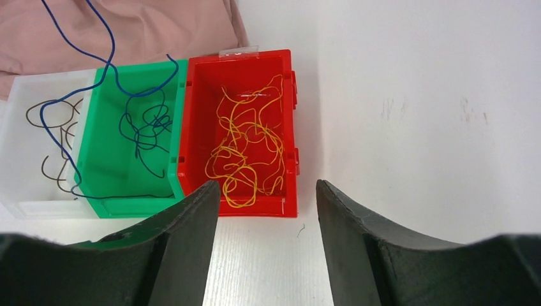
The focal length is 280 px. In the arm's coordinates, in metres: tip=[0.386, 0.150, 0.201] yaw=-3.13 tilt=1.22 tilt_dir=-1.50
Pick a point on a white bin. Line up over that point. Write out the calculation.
White bin: at (32, 197)
Spot straight below the gripper: (291, 215)
Gap right in the image ~ -0.341 m
Gap up in the image ~ 0.030 m
Image right, in the arm's axes = (cos(yaw), sin(yaw)) = (cos(-3.13), sin(-3.13)) = (-1.000, -0.012)
Image up, in the arm's axes = (-sin(yaw), cos(yaw)) = (0.012, -1.000)
Move = gap right * image right + gap up * image up = -0.341 * (-1.000, -0.012) + 0.030 * (0.012, -1.000) = (0.341, -0.026) m
Goal = tip + move = (0.386, 0.150) + (0.341, -0.026) = (0.727, 0.124) m
Length of the move = sqrt(0.341**2 + (-0.026)**2) = 0.342 m
Already lined up (within 0.02 m)? 0.342 >= 0.02, so no
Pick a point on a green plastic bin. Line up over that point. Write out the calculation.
Green plastic bin: at (117, 180)
Spot straight below the gripper: (291, 215)
Gap right in the image ~ -0.222 m
Gap up in the image ~ 0.049 m
Image right, in the arm's axes = (cos(yaw), sin(yaw)) = (cos(-3.13), sin(-3.13)) = (-1.000, -0.012)
Image up, in the arm's axes = (-sin(yaw), cos(yaw)) = (0.012, -1.000)
Move = gap right * image right + gap up * image up = -0.222 * (-1.000, -0.012) + 0.049 * (0.012, -1.000) = (0.223, -0.046) m
Goal = tip + move = (0.386, 0.150) + (0.223, -0.046) = (0.609, 0.104) m
Length of the move = sqrt(0.223**2 + (-0.046)**2) = 0.228 m
Already lined up (within 0.02 m)? 0.228 >= 0.02, so no
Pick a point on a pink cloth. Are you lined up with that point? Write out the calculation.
Pink cloth: at (186, 29)
Spot straight below the gripper: (291, 215)
Gap right in the image ~ -0.154 m
Gap up in the image ~ 0.285 m
Image right, in the arm's axes = (cos(yaw), sin(yaw)) = (cos(-3.13), sin(-3.13)) = (-1.000, -0.012)
Image up, in the arm's axes = (-sin(yaw), cos(yaw)) = (0.012, -1.000)
Move = gap right * image right + gap up * image up = -0.154 * (-1.000, -0.012) + 0.285 * (0.012, -1.000) = (0.157, -0.283) m
Goal = tip + move = (0.386, 0.150) + (0.157, -0.283) = (0.543, -0.133) m
Length of the move = sqrt(0.157**2 + (-0.283)**2) = 0.324 m
Lined up (within 0.02 m)? 0.324 >= 0.02, so no
